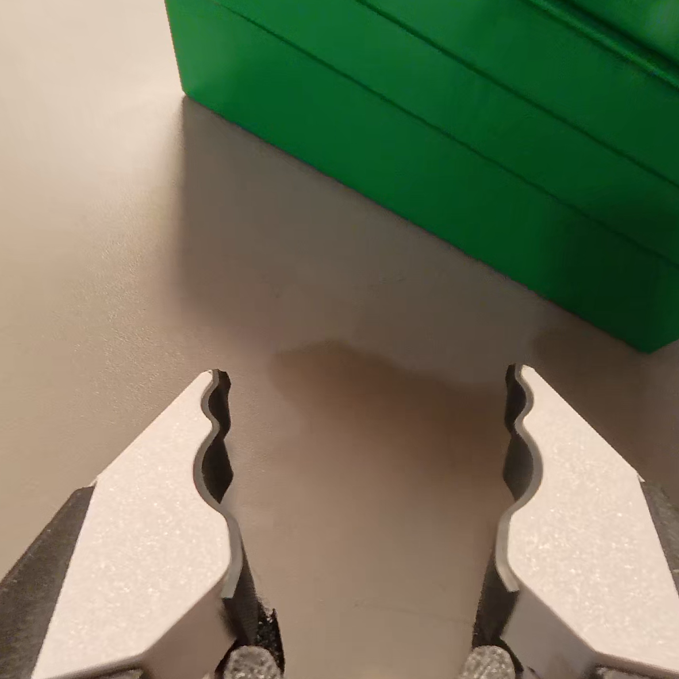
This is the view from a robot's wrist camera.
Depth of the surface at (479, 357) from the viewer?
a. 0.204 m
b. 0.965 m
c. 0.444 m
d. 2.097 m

a

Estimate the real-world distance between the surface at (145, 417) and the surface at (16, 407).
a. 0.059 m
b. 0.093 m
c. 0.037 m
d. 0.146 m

c

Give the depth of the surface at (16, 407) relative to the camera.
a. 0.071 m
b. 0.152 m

b

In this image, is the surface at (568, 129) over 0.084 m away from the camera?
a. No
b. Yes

b

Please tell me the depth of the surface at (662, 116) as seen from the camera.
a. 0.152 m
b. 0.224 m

a

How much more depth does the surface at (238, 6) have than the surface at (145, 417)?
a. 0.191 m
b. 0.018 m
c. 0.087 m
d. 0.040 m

d

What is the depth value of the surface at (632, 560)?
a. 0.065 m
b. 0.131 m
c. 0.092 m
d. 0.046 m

a

